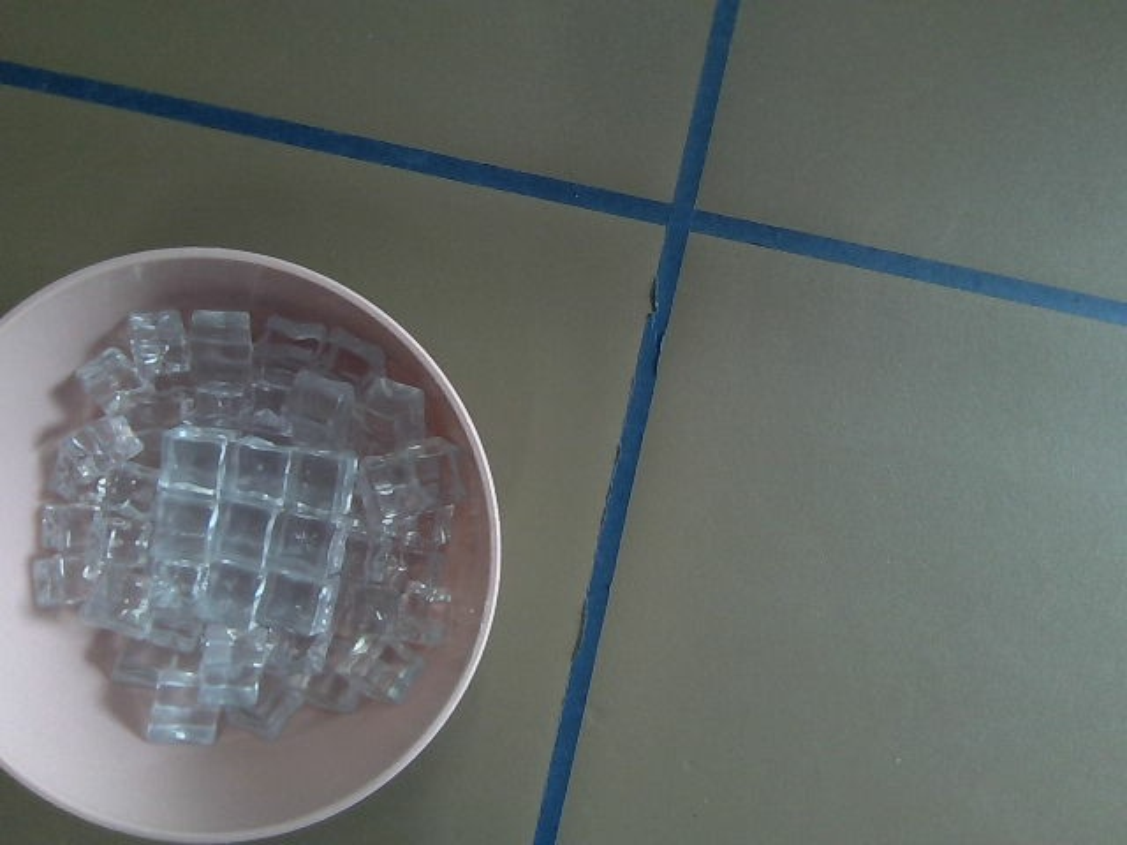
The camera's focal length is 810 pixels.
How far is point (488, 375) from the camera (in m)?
0.37
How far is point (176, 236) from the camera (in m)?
0.36
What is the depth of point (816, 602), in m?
0.38
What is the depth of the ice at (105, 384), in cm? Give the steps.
Actual size: about 2.1 cm
Edge pixels: (92, 398), (129, 360)
Size in pixels = sqrt((129 - 92)^2 + (398 - 360)^2) = 53 px
Distance = focal length * actual size / size in pixels = 810 * 2.1 / 53 = 32.1 cm
